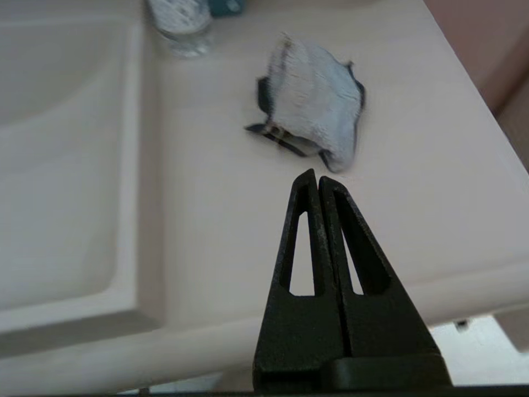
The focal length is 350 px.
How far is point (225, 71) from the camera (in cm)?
41.6
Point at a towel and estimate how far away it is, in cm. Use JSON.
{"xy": [312, 105], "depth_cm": 32.0}
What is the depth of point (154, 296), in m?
0.271
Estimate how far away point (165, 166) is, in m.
0.354
